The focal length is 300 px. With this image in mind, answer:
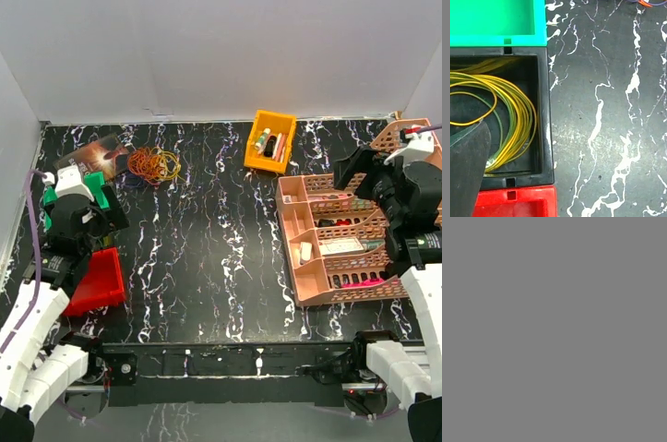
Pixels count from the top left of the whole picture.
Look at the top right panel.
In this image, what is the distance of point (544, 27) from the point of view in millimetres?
276

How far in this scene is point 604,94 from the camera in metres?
0.35

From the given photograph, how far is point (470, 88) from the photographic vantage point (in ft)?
1.09

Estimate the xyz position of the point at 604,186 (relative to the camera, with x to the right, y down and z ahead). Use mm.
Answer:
(52, 85, 333)

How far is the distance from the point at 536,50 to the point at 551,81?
83 mm

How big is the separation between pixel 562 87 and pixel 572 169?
9.1cm

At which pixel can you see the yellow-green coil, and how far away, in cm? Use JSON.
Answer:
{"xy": [457, 105], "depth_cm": 32.8}

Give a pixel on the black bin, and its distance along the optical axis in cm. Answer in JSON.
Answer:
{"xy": [451, 54], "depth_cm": 26.0}

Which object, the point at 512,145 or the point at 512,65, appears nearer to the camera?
the point at 512,65

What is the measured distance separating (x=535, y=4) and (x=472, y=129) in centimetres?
18.1

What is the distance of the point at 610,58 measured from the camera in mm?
363

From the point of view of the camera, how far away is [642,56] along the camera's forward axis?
0.37 m

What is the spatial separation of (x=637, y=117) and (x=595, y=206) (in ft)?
0.37

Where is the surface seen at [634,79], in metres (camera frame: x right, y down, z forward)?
(0.093, -0.035, 0.362)

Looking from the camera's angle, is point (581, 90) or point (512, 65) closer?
point (512, 65)

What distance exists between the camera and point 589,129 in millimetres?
343

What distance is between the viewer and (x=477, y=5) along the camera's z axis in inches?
13.91

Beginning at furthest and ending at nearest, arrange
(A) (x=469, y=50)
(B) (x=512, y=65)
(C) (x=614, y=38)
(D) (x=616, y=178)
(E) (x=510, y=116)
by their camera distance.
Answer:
(C) (x=614, y=38) > (D) (x=616, y=178) > (E) (x=510, y=116) > (B) (x=512, y=65) > (A) (x=469, y=50)

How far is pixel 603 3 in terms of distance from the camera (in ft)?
1.24
